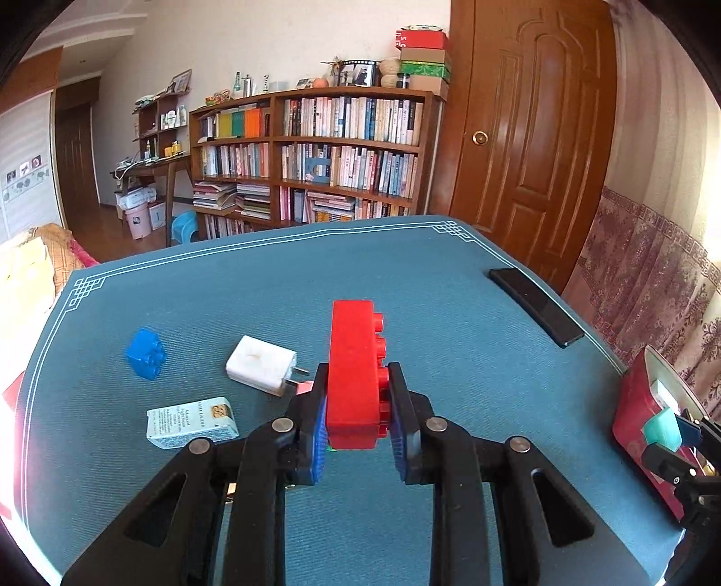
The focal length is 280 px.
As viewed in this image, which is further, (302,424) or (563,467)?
(563,467)

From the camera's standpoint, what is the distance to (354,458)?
17.1 cm

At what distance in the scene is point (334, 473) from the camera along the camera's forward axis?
0.16m

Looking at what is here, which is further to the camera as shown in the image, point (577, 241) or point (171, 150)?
point (171, 150)

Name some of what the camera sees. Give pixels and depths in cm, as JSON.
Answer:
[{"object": "blue table mat", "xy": [406, 280], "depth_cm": 35.2}, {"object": "white charger", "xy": [262, 365], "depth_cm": 20.0}, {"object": "wooden door", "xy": [532, 135], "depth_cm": 90.5}, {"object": "bookshelf", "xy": [316, 158], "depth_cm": 128.0}, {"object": "long red brick", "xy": [354, 370], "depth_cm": 10.4}, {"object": "blue brick", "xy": [147, 354], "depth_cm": 17.7}]

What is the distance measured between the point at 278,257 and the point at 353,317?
0.892 feet

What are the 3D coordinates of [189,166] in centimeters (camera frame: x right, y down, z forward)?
(-123.0, -99.5, 158.9)

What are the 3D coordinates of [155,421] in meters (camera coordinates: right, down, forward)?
(-0.139, 0.083, 0.142)

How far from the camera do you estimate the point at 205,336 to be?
0.24 meters

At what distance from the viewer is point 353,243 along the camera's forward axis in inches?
16.41

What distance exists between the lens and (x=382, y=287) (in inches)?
13.11

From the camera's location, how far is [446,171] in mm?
1199

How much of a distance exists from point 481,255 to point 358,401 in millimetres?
425

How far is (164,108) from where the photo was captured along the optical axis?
4.813 feet

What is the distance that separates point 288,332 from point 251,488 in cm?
21.3

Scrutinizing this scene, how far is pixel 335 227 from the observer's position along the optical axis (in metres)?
0.46

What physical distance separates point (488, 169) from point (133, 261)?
1359mm
